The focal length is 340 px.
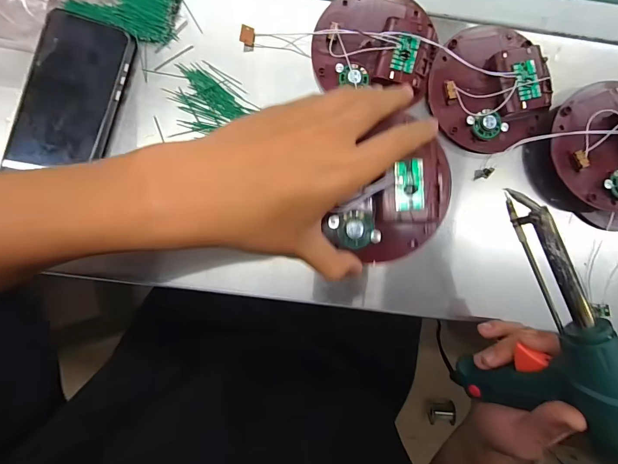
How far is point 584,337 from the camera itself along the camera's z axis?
0.688 ft

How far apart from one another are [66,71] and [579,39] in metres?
0.502

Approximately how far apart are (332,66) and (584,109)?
0.239 m

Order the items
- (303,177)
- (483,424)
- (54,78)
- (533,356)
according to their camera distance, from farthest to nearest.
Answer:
1. (54,78)
2. (483,424)
3. (533,356)
4. (303,177)

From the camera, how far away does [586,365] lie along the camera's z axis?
20.9cm

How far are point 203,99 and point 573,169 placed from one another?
0.358m

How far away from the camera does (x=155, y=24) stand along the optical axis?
1.119ft

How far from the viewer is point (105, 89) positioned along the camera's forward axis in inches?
13.42

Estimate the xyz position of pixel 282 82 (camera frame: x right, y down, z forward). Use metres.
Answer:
(-0.024, -0.149, 0.345)

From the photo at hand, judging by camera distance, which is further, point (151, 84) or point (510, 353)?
point (151, 84)

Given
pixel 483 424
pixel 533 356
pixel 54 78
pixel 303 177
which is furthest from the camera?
pixel 54 78

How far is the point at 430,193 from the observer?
24.9 cm

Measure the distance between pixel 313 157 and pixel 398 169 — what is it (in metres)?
0.079

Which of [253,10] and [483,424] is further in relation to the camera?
[253,10]

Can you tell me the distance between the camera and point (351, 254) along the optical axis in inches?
10.15

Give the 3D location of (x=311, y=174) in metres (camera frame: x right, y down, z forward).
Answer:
(0.002, -0.033, 0.198)

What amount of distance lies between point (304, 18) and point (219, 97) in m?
0.118

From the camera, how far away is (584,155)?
0.934 ft

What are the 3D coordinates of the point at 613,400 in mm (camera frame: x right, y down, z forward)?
(191, 106, 199)

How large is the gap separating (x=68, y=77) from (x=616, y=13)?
21.21 inches

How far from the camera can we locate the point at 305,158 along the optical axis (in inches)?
7.75

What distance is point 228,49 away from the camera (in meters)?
0.348

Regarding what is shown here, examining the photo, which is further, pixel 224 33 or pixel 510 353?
pixel 224 33
